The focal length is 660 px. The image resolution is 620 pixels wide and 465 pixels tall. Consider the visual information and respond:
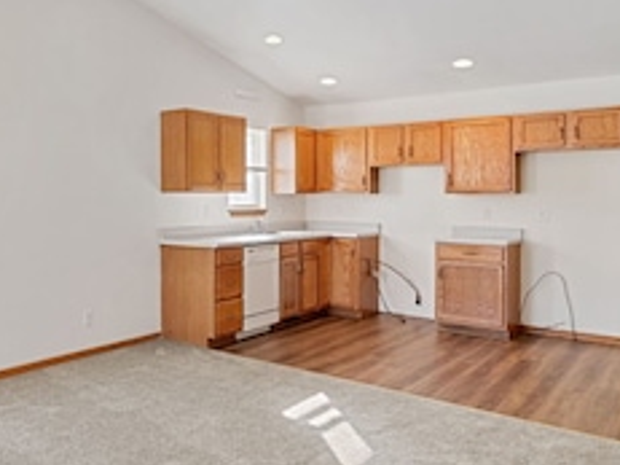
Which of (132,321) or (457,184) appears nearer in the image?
(132,321)

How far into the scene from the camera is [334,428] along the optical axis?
160 inches

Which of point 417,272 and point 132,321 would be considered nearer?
point 132,321

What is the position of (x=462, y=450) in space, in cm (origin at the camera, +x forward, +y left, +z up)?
(389, -70, -112)

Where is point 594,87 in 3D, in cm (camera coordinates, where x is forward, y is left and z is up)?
(710, -242, 136)

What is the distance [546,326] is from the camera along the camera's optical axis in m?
7.48

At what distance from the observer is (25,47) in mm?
4519

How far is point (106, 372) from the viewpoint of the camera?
190 inches

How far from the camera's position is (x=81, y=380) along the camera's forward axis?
15.0ft

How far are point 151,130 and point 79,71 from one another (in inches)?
39.3

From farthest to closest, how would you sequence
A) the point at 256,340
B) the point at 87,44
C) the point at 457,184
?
the point at 457,184, the point at 256,340, the point at 87,44

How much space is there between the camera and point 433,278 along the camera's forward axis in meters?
7.88

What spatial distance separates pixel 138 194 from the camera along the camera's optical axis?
572cm

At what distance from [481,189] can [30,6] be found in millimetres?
4809

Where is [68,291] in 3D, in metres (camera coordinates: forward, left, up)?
(4.98, 1.93, -0.48)

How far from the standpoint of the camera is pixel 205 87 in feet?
21.6

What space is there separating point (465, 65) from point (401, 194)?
1.72 m

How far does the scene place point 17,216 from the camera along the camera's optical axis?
4.50 meters

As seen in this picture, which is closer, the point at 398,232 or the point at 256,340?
the point at 256,340

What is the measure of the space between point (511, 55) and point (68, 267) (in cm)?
429

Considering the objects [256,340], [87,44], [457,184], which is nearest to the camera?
[87,44]

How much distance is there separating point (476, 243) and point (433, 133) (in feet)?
4.16

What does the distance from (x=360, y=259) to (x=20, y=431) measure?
4.87 meters
